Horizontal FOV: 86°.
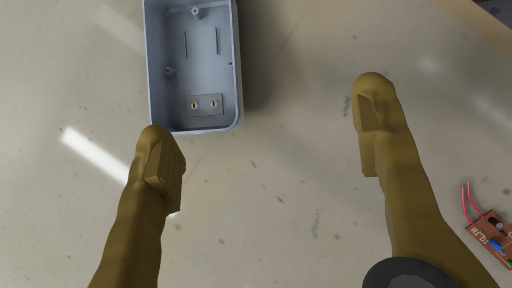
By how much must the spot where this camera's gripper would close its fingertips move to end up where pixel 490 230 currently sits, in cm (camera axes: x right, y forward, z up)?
(17.7, 7.5, -7.5)

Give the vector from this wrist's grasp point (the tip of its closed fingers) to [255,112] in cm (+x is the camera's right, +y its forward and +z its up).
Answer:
(-0.3, 8.2, 1.6)

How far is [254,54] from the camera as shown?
208 millimetres

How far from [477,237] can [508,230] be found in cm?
2.2

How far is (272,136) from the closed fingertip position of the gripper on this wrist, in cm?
8.6

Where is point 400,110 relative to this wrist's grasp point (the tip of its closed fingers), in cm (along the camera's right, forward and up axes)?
(5.0, -3.6, 0.3)

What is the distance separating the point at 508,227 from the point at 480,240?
21 mm

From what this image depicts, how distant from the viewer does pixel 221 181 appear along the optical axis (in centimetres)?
23.6

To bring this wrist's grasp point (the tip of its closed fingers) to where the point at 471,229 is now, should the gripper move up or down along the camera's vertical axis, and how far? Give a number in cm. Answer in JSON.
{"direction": "down", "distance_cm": 7.5}

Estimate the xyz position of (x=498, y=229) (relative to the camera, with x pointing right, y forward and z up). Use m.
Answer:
(0.185, 0.209, -0.065)

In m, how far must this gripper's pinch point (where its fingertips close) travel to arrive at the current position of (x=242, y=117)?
0.055

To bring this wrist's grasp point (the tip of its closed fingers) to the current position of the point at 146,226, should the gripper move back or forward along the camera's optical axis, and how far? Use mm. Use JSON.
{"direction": "back", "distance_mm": 41}

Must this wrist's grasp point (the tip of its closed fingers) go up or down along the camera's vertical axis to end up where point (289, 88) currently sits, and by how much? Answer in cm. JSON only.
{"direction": "up", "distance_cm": 3.3}

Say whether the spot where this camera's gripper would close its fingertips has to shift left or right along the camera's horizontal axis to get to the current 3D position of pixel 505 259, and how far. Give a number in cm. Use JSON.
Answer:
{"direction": "right", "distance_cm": 19.2}

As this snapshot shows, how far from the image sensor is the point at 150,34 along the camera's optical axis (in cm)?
18.8

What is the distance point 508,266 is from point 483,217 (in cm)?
4.8

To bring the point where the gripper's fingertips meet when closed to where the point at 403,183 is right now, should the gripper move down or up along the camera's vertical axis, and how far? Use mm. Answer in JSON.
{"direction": "down", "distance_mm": 20}

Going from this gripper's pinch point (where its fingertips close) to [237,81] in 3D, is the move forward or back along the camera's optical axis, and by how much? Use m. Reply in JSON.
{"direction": "forward", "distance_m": 0.039}

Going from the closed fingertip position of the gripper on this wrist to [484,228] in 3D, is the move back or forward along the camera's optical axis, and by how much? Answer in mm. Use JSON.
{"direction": "forward", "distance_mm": 75}

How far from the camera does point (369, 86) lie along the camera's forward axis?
0.363 ft
